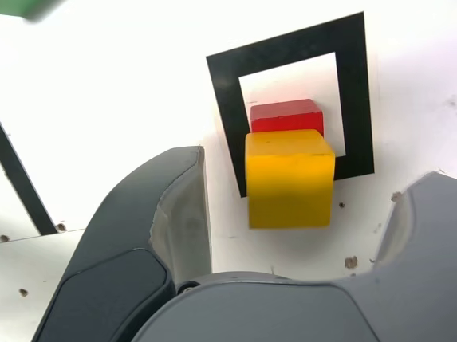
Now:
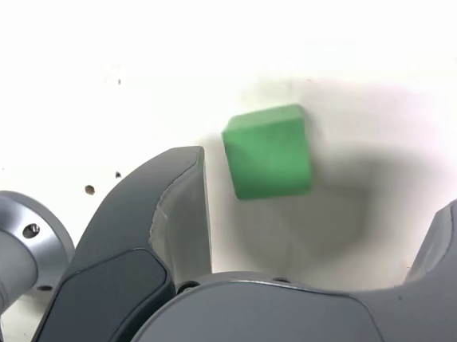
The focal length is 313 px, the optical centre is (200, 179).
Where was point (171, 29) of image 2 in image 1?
out of view
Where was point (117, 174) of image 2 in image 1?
out of view
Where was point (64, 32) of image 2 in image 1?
out of view
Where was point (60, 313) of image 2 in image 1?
on the gripper
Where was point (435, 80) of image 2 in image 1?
out of view
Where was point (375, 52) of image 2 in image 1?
out of view
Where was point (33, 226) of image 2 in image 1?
out of view
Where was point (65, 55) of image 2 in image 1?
out of view
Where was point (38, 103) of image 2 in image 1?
out of view
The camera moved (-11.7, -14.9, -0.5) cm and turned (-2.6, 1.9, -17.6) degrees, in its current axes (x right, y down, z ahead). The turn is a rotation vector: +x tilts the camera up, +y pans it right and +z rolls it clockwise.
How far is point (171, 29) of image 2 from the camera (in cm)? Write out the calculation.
Same point in image 1: out of view, so can't triangulate
Depth ≈ 18.1 cm
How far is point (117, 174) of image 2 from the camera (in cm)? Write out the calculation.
Same point in image 1: out of view, so can't triangulate
Depth ≈ 22.9 cm
